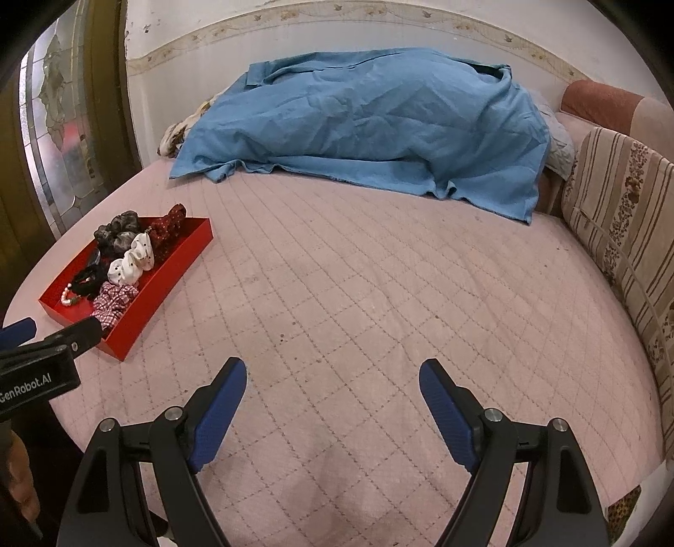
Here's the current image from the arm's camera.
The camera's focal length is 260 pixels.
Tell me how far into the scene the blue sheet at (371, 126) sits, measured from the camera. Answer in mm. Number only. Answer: 488
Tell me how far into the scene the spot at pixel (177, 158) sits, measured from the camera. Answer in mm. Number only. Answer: 564
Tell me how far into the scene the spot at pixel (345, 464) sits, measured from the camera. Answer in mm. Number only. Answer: 159
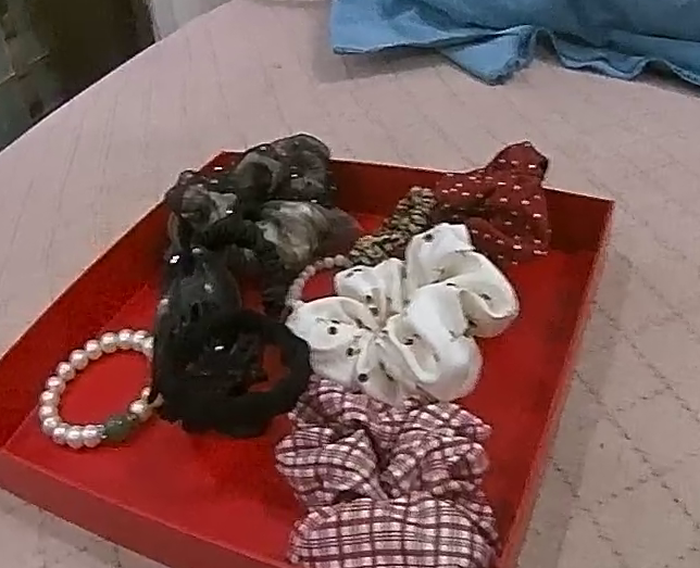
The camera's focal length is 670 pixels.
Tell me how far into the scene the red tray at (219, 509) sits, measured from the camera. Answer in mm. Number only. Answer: 238
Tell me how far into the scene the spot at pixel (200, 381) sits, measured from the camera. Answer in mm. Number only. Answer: 235
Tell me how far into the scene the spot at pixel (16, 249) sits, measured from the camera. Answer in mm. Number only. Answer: 445
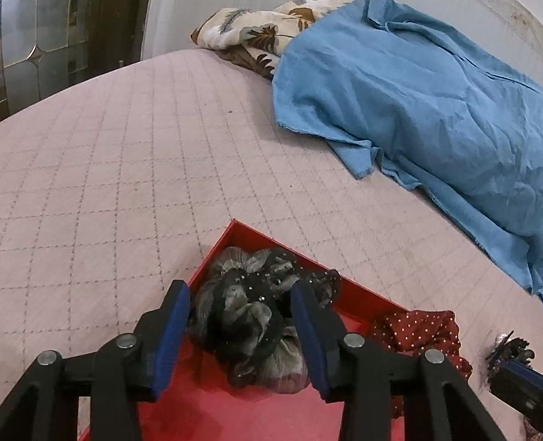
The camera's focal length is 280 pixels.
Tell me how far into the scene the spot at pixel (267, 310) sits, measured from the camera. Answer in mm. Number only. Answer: 147
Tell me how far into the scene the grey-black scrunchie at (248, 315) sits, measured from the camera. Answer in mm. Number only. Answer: 140
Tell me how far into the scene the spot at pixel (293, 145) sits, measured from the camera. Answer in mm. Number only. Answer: 388
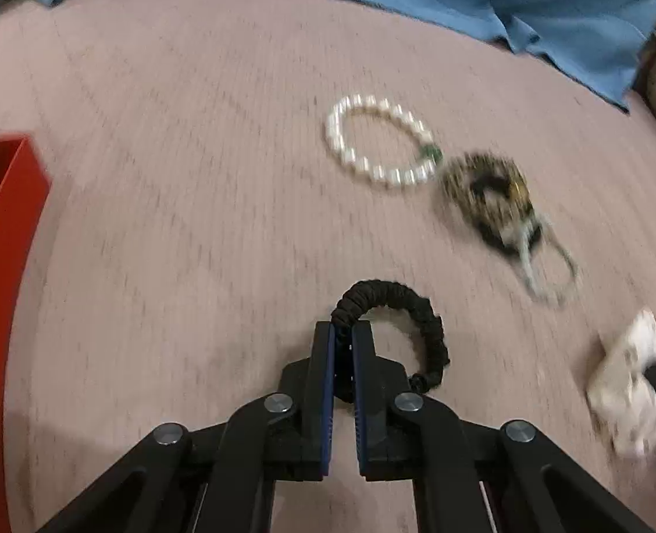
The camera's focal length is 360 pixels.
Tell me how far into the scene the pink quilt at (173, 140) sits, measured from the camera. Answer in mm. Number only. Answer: 167
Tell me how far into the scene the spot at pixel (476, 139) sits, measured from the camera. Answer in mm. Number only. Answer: 221
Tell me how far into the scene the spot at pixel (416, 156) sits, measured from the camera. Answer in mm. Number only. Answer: 200
